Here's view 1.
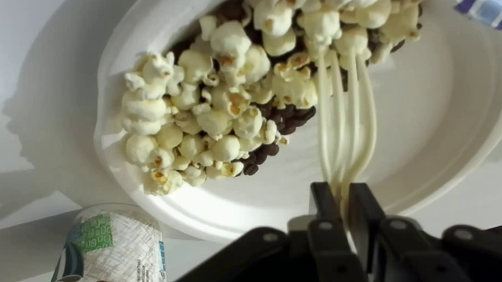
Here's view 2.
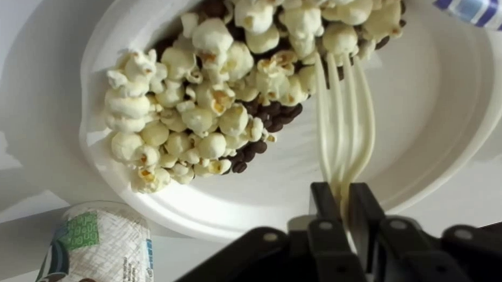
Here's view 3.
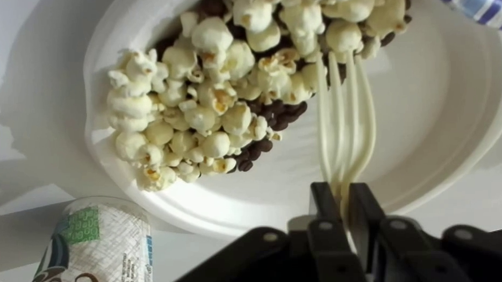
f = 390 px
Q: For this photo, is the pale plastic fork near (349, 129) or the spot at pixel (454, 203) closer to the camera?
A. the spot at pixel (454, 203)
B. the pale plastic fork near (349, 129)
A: B.
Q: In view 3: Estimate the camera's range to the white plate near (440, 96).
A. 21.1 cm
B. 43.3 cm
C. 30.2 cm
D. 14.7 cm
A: A.
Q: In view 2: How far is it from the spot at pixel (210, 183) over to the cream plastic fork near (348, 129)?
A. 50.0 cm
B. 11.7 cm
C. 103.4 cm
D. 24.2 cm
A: B.
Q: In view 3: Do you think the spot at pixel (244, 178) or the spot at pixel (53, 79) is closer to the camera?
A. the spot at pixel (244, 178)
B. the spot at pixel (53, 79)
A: B.
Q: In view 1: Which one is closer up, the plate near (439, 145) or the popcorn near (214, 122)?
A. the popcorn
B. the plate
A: A.
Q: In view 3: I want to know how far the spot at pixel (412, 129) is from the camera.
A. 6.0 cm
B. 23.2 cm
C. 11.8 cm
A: B.
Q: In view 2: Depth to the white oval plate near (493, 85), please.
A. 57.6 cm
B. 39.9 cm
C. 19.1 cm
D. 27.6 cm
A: C.
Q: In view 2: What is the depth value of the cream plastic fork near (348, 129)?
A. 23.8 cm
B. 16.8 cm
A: B.
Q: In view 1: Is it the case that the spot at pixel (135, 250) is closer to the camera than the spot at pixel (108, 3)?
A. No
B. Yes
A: A.
